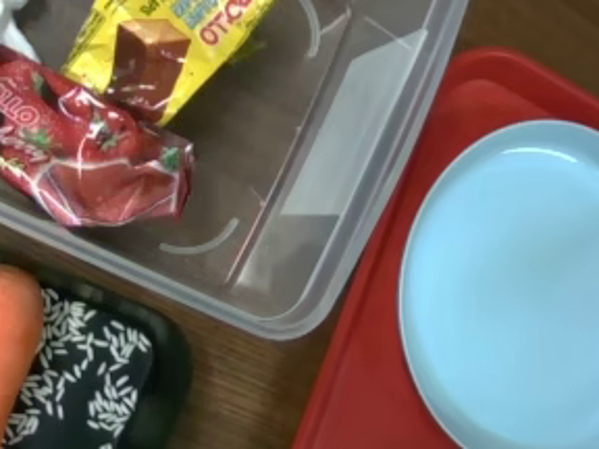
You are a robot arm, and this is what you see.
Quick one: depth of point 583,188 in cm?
38.3 centimetres.
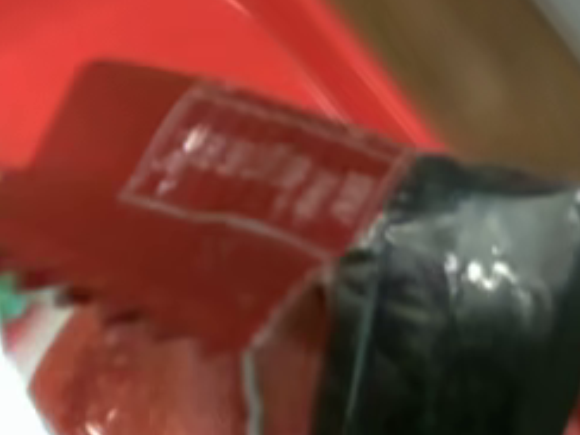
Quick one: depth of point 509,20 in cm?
28.5 centimetres.
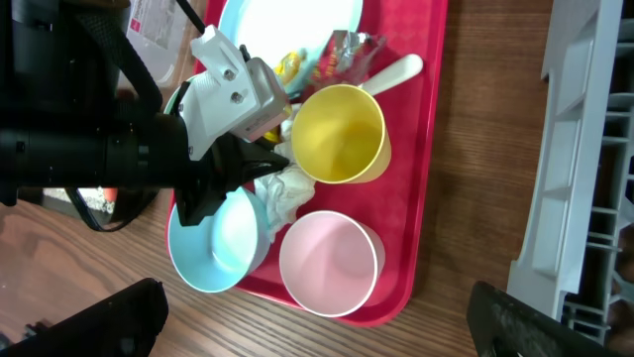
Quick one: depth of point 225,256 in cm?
37.4 centimetres.
